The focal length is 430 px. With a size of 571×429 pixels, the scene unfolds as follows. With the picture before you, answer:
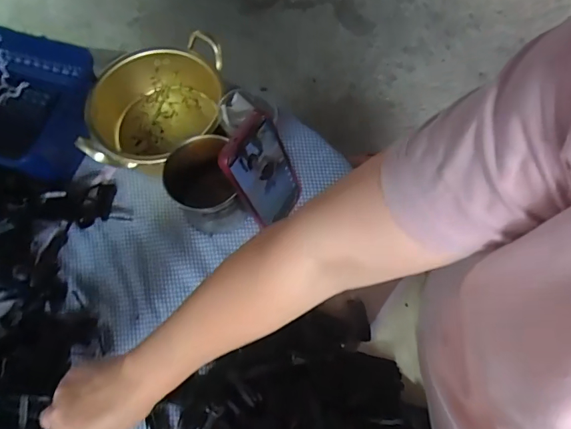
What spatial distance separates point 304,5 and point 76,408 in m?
1.88

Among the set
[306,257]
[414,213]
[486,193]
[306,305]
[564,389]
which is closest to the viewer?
[564,389]

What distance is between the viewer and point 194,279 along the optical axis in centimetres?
52.8

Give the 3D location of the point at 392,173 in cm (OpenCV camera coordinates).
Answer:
(6.1, -2.4, 24.9)

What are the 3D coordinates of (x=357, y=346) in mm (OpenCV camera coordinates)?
(80, 147, 484)

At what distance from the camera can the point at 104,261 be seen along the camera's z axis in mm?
540

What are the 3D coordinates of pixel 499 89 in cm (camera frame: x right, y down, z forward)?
(10.3, -6.0, 20.9)

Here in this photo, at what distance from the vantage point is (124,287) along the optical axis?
52.7 centimetres

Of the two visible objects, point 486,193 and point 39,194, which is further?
point 39,194

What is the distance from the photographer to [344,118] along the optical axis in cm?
156.6

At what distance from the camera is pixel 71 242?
0.55 metres

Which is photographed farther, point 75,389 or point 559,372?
point 75,389

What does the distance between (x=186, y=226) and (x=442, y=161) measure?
0.39m

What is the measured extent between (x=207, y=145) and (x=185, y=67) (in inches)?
6.66

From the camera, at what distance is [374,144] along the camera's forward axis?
5.231 feet

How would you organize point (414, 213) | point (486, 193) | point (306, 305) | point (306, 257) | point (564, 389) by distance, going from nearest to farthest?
point (564, 389) < point (486, 193) < point (414, 213) < point (306, 257) < point (306, 305)

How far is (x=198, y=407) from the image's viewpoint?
1.513 feet

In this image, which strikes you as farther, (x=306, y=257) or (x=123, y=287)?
(x=123, y=287)

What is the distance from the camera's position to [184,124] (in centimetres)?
62.5

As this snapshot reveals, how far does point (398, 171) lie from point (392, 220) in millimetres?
28

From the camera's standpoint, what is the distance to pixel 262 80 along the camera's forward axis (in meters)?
1.61

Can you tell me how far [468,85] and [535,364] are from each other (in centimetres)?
164.9

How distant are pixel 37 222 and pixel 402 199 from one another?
1.555 feet
